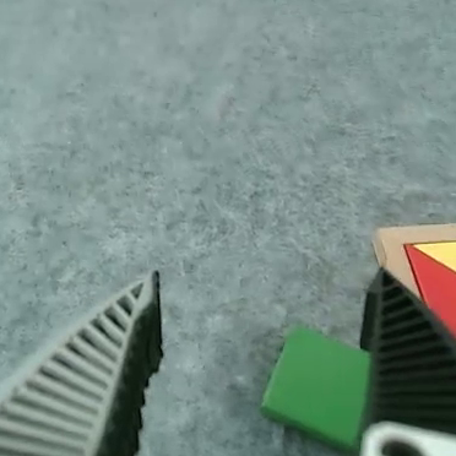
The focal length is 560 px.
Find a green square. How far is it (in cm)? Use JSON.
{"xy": [320, 389], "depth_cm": 18.6}
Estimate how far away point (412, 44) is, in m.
0.279
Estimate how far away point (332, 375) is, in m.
0.189
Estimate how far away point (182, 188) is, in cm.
23.6
